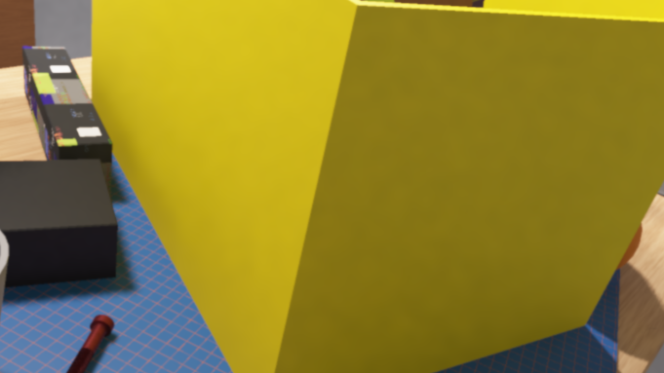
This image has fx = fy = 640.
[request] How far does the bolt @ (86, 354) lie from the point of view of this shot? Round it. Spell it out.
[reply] Thirty-three centimetres.
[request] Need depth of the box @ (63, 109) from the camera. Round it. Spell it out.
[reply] Forty-nine centimetres.
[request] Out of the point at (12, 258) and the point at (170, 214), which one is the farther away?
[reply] The point at (170, 214).
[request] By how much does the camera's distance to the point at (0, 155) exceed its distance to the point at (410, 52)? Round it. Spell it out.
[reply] Twenty-six centimetres.
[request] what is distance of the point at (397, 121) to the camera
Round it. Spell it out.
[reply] Twenty-six centimetres.
